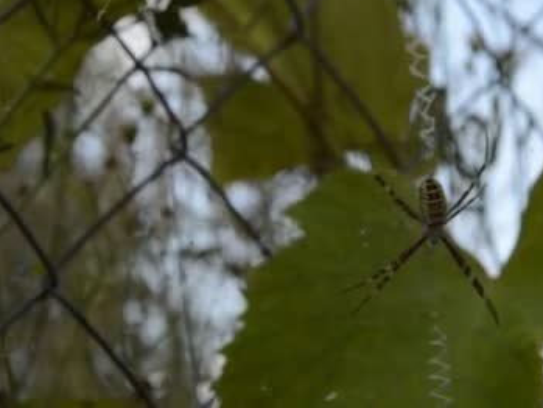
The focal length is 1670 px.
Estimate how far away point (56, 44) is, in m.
0.441
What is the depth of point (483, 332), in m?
0.415
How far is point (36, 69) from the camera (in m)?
0.456
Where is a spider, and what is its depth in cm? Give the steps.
Pixel: (431, 235)
Opposite edges: (355, 312), (444, 190)
Size in pixels = sqrt((444 - 355)^2 + (312 - 190)^2) = 151 px
Real size: about 3.5 cm
Depth = focal length * real size / size in pixels = 1670 * 3.5 / 151 = 38.7 cm
